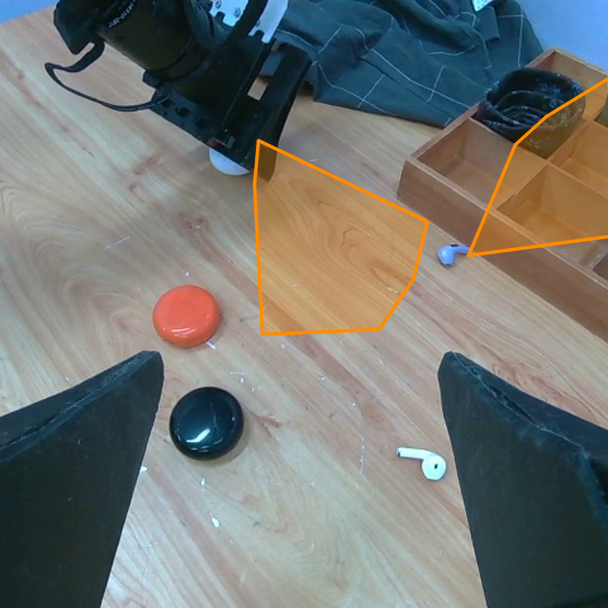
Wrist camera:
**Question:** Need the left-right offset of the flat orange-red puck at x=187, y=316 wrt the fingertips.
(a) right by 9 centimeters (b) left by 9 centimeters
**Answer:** b

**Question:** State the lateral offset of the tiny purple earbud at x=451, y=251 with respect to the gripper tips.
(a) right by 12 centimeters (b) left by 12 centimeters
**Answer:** a

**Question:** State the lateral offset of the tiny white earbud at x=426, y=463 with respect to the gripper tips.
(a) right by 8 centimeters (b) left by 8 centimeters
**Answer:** a

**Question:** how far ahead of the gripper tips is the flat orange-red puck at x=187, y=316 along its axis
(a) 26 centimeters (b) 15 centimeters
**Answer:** b

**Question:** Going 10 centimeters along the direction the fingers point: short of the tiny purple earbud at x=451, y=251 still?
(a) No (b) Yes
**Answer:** b

